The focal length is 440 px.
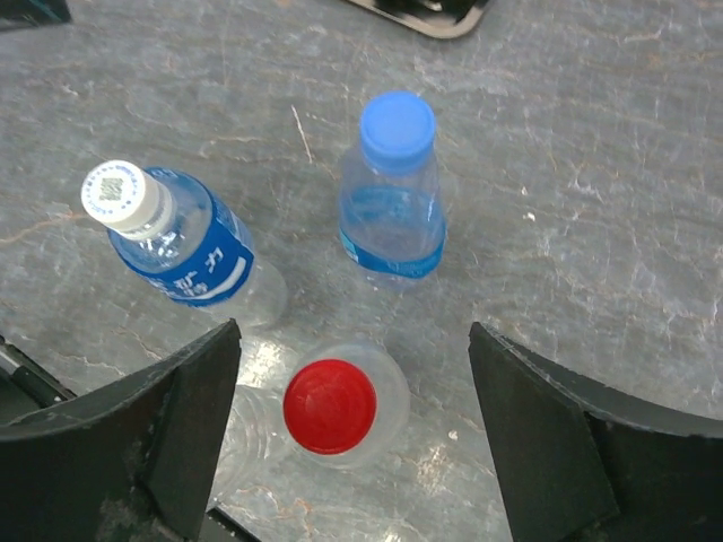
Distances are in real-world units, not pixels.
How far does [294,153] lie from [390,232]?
218 mm

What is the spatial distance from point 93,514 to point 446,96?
1.457 feet

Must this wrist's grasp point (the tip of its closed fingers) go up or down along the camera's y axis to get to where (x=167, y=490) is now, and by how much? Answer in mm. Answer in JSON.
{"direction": "down", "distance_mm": 25}

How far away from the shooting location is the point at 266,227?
410 mm

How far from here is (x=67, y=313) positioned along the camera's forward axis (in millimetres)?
398

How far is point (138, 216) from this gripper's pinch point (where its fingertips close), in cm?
11.5

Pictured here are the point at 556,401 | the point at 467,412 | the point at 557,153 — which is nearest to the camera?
the point at 556,401

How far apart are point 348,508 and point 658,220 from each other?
364 mm

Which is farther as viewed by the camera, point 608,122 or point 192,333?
point 608,122

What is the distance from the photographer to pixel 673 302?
37.3 centimetres

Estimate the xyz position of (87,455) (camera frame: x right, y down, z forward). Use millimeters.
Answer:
(-41, 27, 65)

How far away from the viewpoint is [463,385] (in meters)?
0.36

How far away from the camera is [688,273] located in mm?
379

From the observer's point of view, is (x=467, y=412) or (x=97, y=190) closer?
(x=97, y=190)

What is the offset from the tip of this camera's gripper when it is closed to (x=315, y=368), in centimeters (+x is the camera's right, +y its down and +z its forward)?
(-1.3, 1.3, 0.3)

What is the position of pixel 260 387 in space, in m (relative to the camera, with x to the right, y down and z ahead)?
(-0.084, 0.098, 0.372)

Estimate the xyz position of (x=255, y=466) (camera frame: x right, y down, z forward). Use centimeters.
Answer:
(-8.4, 15.8, 35.6)

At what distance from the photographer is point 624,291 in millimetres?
378

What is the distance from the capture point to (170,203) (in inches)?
8.31

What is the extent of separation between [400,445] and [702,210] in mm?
340

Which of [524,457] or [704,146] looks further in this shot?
[704,146]

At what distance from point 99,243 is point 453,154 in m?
0.34

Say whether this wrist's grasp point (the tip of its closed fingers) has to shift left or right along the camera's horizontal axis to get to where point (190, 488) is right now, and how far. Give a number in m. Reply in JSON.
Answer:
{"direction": "left", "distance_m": 0.039}

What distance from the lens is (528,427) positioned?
98mm

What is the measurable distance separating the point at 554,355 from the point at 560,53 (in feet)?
0.99

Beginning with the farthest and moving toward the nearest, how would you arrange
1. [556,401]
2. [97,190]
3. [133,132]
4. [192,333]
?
[133,132] → [192,333] → [97,190] → [556,401]

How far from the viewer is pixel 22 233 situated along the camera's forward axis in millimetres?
421
